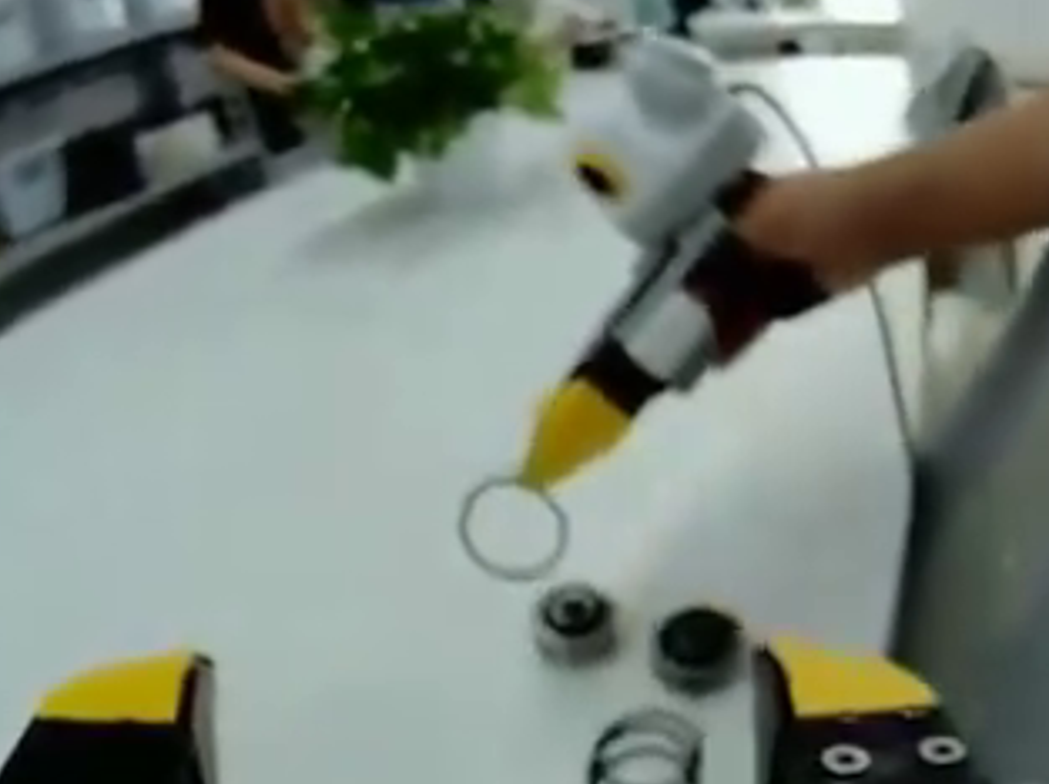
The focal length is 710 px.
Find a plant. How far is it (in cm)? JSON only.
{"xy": [400, 88], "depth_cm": 86.7}
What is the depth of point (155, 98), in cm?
260.9
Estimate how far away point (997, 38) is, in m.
3.574
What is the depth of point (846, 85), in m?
1.318
